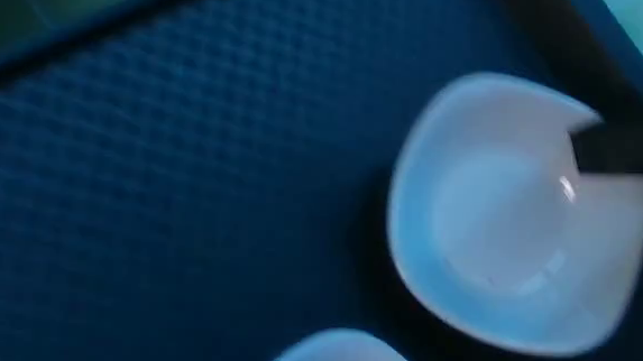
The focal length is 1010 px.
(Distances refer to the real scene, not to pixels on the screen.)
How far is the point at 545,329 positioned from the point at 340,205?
12.1 centimetres

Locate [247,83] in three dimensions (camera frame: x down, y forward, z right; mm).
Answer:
(-46, 478, -35)

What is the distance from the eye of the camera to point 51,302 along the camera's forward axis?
1.272ft

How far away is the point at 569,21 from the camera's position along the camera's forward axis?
566mm

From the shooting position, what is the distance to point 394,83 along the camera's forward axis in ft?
1.72

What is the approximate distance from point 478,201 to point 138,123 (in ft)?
0.60

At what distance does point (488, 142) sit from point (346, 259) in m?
0.12

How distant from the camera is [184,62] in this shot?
46.4 centimetres

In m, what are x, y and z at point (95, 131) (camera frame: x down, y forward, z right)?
(-0.021, 0.427, -0.096)

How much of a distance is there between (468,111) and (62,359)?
249 mm

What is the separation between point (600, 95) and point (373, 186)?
0.16 metres

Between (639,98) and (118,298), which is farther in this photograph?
(639,98)

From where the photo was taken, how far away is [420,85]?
533mm

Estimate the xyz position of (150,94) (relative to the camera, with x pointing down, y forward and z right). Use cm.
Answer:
(-3.8, 44.8, -7.6)

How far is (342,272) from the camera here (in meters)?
0.46

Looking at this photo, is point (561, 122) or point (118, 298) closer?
point (118, 298)

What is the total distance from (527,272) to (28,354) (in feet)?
0.85

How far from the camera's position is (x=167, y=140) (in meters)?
0.44

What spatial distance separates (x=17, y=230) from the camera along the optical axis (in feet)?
1.29

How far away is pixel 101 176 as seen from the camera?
42.0 centimetres
